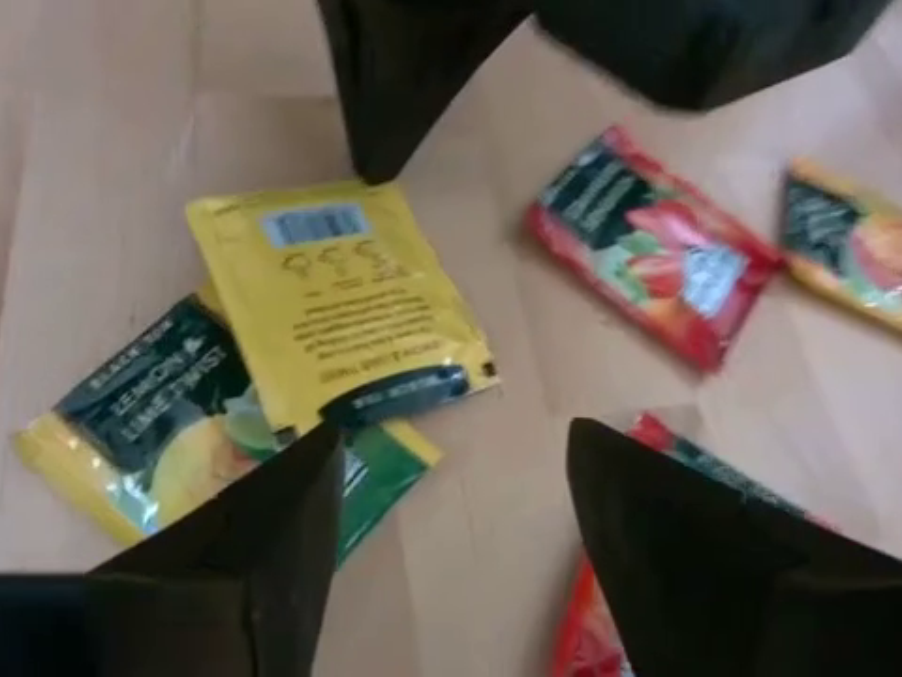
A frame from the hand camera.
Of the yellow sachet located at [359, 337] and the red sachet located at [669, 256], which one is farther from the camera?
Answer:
The red sachet, by depth.
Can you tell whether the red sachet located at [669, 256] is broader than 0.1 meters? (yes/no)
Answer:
No.
